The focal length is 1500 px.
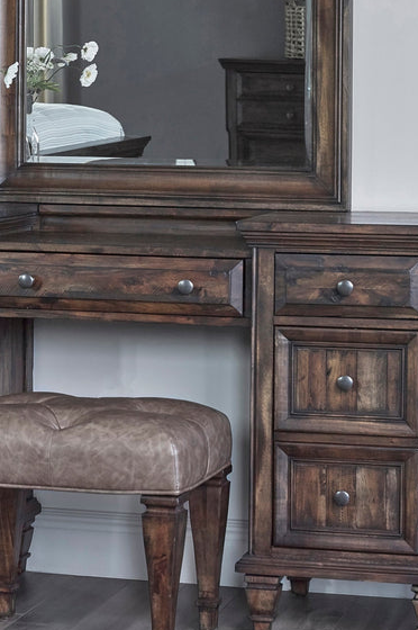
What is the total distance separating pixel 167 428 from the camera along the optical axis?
9.58 feet

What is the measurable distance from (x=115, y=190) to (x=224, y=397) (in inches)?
21.9

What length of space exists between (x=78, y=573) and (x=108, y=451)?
0.86 m

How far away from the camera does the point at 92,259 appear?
320 centimetres

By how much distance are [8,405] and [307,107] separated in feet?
3.25

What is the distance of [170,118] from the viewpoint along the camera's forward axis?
351 cm

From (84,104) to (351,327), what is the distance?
918 millimetres

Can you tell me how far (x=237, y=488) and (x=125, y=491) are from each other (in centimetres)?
75

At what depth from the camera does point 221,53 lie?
3.48 metres

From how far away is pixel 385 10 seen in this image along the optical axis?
11.2 feet

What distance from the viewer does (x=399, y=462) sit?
3.12 meters

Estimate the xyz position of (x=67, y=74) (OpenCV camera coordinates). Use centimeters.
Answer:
(-34, -57, 355)

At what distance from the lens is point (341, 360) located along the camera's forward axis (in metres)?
3.12

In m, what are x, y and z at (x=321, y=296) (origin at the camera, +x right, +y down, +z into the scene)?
(0.23, -0.04, 3.10)

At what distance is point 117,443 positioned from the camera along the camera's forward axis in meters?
2.90

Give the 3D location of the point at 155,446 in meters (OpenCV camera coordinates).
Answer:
(-0.10, 0.25, 2.88)

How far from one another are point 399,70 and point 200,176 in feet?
1.71

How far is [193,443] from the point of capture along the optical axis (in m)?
2.97
